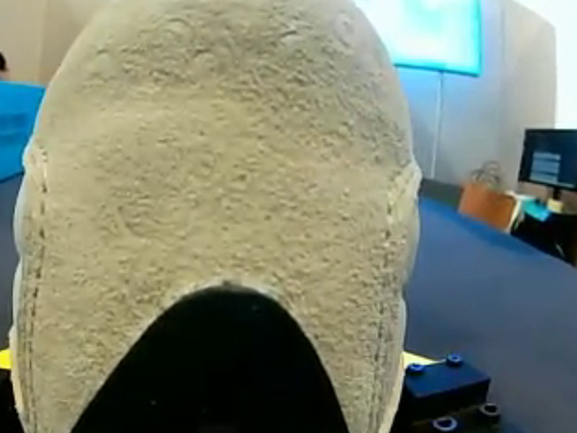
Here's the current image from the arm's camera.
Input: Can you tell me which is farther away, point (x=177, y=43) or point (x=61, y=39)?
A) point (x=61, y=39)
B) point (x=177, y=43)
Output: A)
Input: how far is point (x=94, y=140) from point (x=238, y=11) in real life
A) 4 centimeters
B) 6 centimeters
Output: A)
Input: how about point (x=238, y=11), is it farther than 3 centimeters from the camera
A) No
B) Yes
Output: B)
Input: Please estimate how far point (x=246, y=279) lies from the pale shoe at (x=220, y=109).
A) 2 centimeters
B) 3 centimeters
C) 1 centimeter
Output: B)
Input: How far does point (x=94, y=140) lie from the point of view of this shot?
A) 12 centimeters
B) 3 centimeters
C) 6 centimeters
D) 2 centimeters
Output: C)
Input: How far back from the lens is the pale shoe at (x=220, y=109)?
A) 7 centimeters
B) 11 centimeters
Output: A)
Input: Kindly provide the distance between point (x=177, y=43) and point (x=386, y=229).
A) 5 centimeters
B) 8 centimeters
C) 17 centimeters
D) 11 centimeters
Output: A)
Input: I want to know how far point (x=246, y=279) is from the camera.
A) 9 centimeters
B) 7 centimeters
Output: B)
